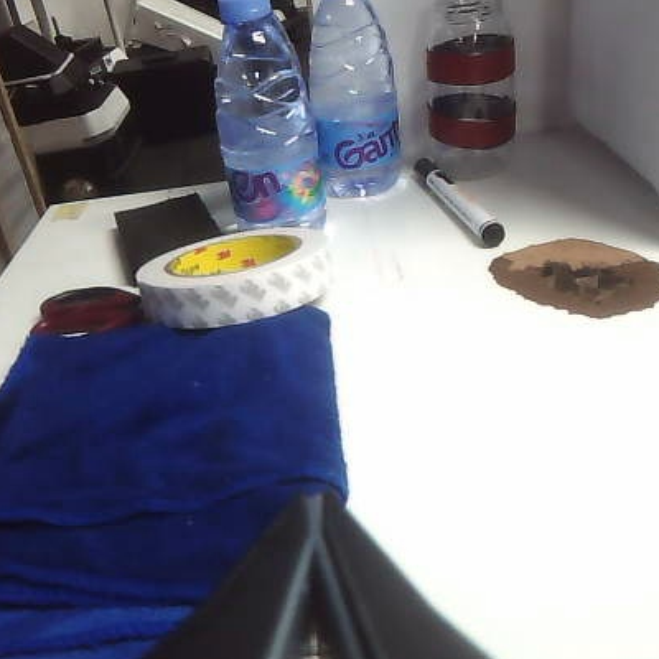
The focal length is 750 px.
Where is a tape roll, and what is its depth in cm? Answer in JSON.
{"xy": [243, 277], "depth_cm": 40.2}
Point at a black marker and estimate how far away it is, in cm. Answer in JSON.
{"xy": [473, 216], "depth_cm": 49.9}
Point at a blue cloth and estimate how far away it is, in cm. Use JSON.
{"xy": [48, 526], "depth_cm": 31.6}
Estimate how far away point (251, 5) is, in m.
0.460
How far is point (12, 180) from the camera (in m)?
2.335
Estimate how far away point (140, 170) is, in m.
3.047
